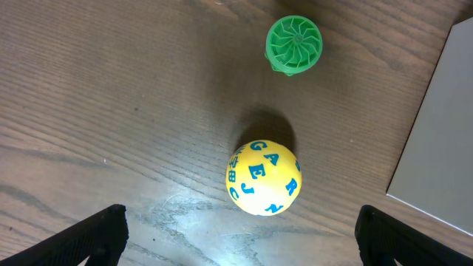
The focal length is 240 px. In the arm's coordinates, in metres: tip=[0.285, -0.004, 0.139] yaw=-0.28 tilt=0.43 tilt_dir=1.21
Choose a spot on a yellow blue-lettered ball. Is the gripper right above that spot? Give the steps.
Yellow blue-lettered ball: at (263, 180)
Where the gripper would land: (232, 172)
Offset right in the image ~ 0.023 m
Offset up in the image ~ -0.004 m
Image right, in the arm's axes = (cos(yaw), sin(yaw)) = (cos(-0.28), sin(-0.28)) = (0.961, -0.276)
Image up, in the arm's axes = (-sin(yaw), cos(yaw)) = (0.276, 0.961)
Move = offset right * image right + offset up * image up = 0.023 * (0.961, -0.276) + (-0.004) * (0.276, 0.961) = (0.021, -0.010) m
Target = tip + move = (0.285, -0.004) + (0.021, -0.010) = (0.306, -0.014) m
Length of the move = sqrt(0.021**2 + (-0.010)**2) = 0.023 m
Lined up (within 0.02 m)? 0.023 >= 0.02, so no
